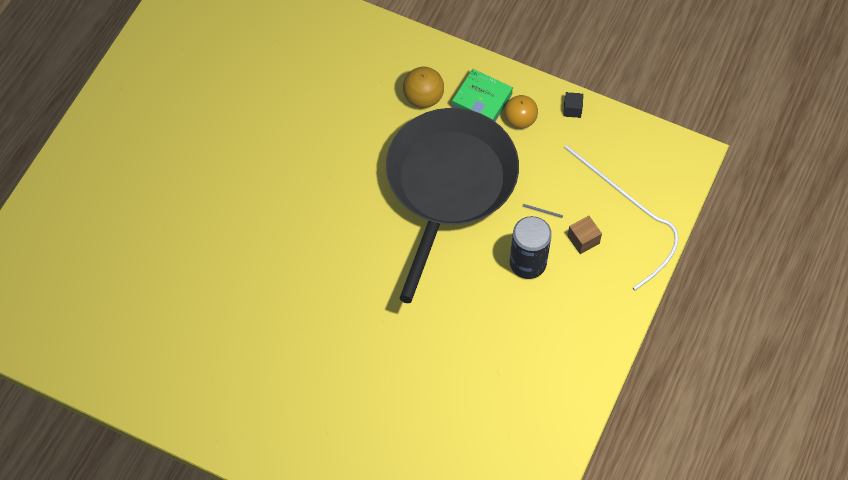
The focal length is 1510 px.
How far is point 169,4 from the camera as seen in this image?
115.05 inches

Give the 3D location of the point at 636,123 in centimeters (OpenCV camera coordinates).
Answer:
(39.4, -21.6, 280.4)

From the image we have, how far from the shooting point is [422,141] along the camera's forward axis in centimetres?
278.2

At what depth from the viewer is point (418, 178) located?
2.748m

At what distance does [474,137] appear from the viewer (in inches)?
109.69

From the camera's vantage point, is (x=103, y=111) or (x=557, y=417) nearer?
(x=557, y=417)

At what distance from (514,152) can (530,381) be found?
1.400 feet

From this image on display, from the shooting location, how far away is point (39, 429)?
3206 mm

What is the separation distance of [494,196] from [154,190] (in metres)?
0.616

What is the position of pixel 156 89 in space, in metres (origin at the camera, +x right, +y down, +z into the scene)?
(-0.502, -0.282, 2.837)

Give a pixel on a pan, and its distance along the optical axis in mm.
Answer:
(449,173), 2753 mm

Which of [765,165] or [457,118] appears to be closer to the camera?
[457,118]

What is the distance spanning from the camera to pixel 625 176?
9.036ft

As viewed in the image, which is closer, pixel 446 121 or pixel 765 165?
pixel 446 121

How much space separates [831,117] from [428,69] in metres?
1.217

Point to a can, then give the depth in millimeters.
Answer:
(530,247), 2555 millimeters

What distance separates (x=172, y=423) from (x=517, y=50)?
1473mm

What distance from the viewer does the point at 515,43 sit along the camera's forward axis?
363.5 centimetres

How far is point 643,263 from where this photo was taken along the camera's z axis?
267.7cm
